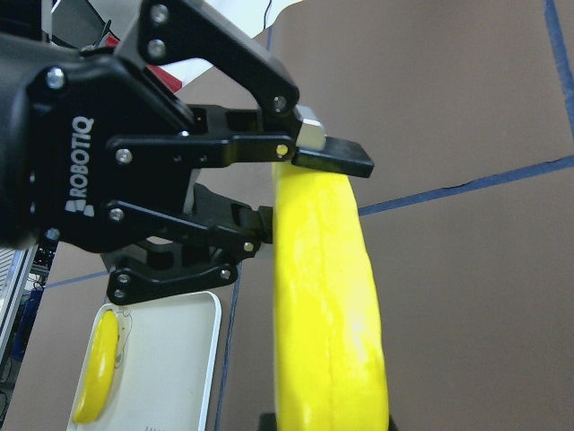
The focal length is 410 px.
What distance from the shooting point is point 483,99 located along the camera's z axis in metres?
0.393

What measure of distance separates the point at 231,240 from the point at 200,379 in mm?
424

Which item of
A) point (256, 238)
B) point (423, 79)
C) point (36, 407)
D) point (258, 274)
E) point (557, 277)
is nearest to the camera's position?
point (256, 238)

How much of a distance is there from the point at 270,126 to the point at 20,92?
0.264 feet

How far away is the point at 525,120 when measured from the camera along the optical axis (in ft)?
1.176

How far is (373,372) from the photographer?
111 millimetres

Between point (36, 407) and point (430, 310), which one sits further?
point (36, 407)

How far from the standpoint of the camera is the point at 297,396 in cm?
10.9

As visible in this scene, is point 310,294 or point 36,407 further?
point 36,407

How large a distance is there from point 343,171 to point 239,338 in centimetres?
39.6

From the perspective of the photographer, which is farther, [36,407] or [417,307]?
[36,407]

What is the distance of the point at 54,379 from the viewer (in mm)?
858

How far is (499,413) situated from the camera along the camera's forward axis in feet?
0.980

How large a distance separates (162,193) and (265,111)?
49 mm

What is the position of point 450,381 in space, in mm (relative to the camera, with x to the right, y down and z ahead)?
(129, 133, 329)

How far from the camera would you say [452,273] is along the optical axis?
14.08 inches

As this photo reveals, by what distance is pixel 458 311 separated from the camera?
34.3 cm

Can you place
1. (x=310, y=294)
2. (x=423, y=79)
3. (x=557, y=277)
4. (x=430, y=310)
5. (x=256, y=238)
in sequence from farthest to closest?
(x=423, y=79) → (x=430, y=310) → (x=557, y=277) → (x=256, y=238) → (x=310, y=294)

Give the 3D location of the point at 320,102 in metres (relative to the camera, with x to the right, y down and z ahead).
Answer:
(0.044, -0.150, 0.560)

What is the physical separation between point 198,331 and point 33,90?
0.489 m

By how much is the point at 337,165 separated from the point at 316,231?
35 mm

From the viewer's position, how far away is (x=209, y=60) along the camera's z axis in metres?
0.132

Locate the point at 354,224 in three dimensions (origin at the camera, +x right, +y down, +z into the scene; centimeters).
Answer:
(2.3, 0.4, 14.4)
